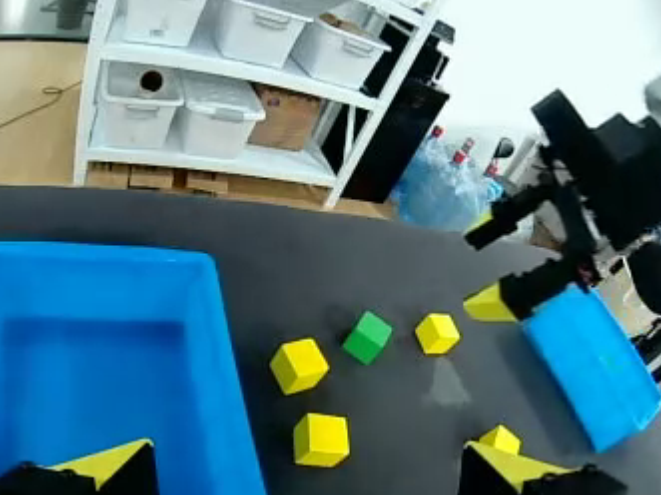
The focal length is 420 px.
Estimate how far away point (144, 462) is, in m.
0.103
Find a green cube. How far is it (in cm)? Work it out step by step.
Location: (368, 334)
Edge pixels: (354, 358), (381, 318)
Size in the image = sqrt((381 - 354)^2 + (358 - 318)^2) = 48 px
Real size: about 4.4 cm
Depth = focal length * real size / size in the image = 420 * 4.4 / 48 = 38.5 cm
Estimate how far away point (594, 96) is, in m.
2.375
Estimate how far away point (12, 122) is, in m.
1.408
